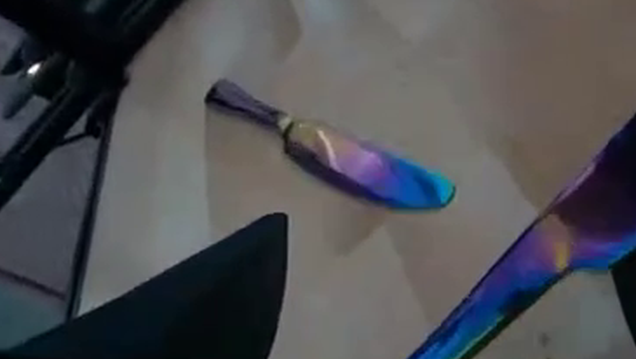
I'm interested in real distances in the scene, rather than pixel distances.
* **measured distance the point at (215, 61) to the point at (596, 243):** 299 mm
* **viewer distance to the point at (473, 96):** 170 mm
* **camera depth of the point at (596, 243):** 84 mm
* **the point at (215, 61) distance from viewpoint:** 351 mm
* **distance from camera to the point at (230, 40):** 348 mm
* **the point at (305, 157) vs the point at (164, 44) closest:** The point at (305, 157)
